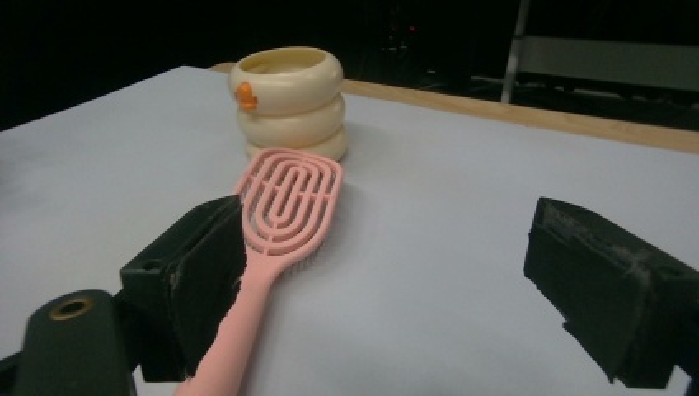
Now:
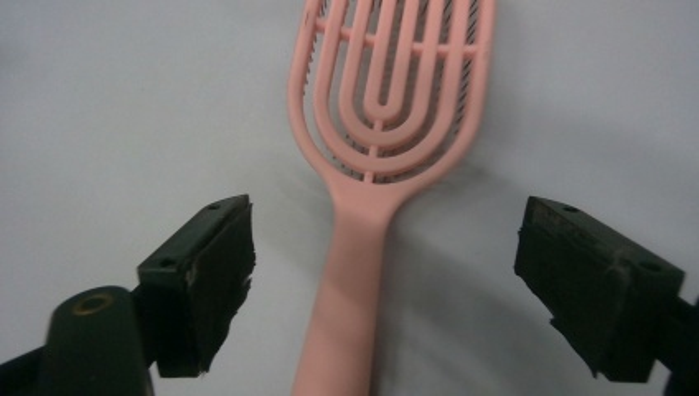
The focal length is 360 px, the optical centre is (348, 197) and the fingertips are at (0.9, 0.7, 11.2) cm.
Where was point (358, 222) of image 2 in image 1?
[255, 275]
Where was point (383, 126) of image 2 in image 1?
[277, 226]
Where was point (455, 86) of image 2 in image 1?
[318, 210]
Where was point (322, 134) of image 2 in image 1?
[242, 228]
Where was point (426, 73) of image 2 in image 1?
[304, 205]
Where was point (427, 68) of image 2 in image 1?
[305, 203]
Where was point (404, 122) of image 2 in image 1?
[289, 225]
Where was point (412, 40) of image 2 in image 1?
[299, 191]
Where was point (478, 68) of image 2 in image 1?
[330, 203]
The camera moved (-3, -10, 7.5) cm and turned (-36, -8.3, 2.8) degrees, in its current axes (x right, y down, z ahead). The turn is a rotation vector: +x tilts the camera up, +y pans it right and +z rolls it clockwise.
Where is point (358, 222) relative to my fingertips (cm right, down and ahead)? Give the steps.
In image 1: (255, 275)
Lens distortion: small
Without the rotation = (255, 275) rotated by (36, 8.3, -2.8) degrees = (305, 43)
Shift in y = 43 - 222 = -179 px
Pixels from centre = 43 - 197 = -154 px
Depth = (focal length · move down - pixels from centre · move ahead) / shift = (360 · (-10) - (-154) · 7.5) / (-179) = (-3600 - (-1155)) / (-179) = -2445 / (-179) = 13.7 cm
Right of the camera = (x - centre x) · depth / focal length = (358 - 348) · 13.7 / 360 = 0.4 cm
Down from the camera = (y - centre y) · depth / focal length = (222 - 197) · 13.7 / 360 = 1.0 cm
Offset = (right, down, depth) - fingertips = (0.4, 1.0, 13.7) - (0.9, 0.7, 11.2) = (-0.5, 0.3, 2.5) cm
Between the fingers? no
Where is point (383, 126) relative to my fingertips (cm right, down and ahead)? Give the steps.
In image 1: (277, 226)
Lens distortion: small
Without the rotation = (277, 226) rotated by (36, 8.3, -2.8) degrees = (320, -18)
Shift in y = -18 - 126 = -144 px
Pixels from centre = -18 - 197 = -215 px
Depth = (focal length · move down - pixels from centre · move ahead) / shift = (360 · (-10) - (-215) · 7.5) / (-144) = (-3600 - (-1612.5)) / (-144) = -1987.5 / (-144) = 13.8 cm
Right of the camera = (x - centre x) · depth / focal length = (383 - 348) · 13.8 / 360 = 1.3 cm
Down from the camera = (y - centre y) · depth / focal length = (126 - 197) · 13.8 / 360 = -2.7 cm
Offset = (right, down, depth) - fingertips = (1.3, -2.7, 13.8) - (0.9, 0.7, 11.2) = (0.4, -3.4, 2.6) cm
Between the fingers? no
